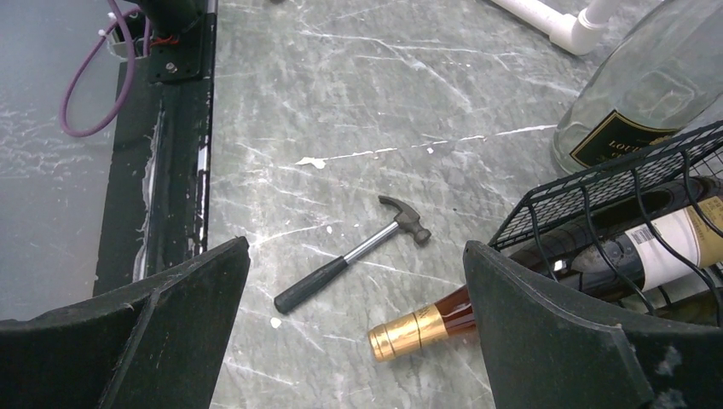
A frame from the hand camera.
Euclidean distance, fingertips → the dark back label in inches? Tell me briefly. Answer: 10.9in from the fingertips.
How far is the bottle at (654, 85) laterally from where the fingertips are in inches? Tell me briefly. Answer: Estimate: 8.2in to the right.
What's the left-right separation from the fingertips to the wine rack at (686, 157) in inches? Tell me briefly. Answer: Should be 9.3in to the right.
By how much should the gripper move forward to bring its tips level with the bottle at (654, 85) in inches? Tell me briefly. Answer: 5.9in ahead.
How far ahead of the fingertips is the wine rack, measured along the gripper's pointing direction in inches? Tell me briefly. Answer: 4.5in.
